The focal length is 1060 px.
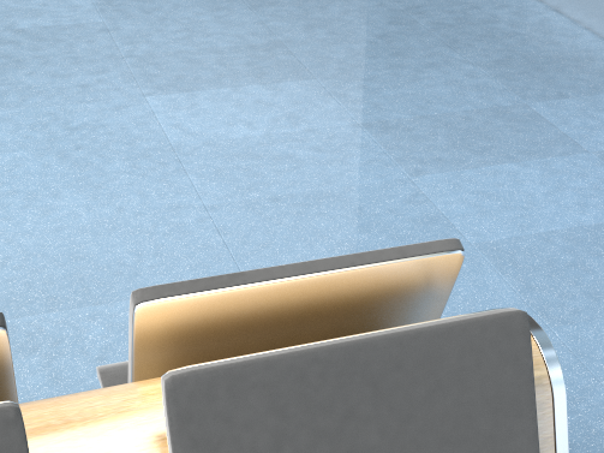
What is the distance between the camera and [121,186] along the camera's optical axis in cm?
366

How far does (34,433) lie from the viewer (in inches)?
52.5

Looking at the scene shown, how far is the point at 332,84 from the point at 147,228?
1409 millimetres

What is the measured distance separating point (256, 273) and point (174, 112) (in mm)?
2833

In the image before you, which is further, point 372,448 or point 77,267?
point 77,267

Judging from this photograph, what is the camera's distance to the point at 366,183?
371 centimetres

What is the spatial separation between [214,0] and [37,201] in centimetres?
226

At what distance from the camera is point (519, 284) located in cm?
314

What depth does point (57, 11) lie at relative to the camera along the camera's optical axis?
17.4 ft

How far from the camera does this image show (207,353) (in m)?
1.56

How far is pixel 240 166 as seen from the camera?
3.81 meters

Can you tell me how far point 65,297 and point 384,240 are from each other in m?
1.00

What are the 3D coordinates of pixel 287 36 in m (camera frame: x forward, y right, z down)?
(5.03, -0.07, -0.89)

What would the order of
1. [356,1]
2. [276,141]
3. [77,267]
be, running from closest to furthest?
[77,267]
[276,141]
[356,1]

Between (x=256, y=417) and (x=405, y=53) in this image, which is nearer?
(x=256, y=417)

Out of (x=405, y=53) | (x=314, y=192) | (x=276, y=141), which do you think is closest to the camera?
(x=314, y=192)

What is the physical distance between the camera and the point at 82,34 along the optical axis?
5009 mm

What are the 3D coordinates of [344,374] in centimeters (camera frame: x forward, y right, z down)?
(133, 5, 18)

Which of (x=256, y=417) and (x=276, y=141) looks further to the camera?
(x=276, y=141)

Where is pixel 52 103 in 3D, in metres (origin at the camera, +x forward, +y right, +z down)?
(4.28, -0.99, -0.48)

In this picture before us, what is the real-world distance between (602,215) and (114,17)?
274 centimetres

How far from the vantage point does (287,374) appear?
1.30m

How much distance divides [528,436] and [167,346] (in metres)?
0.52
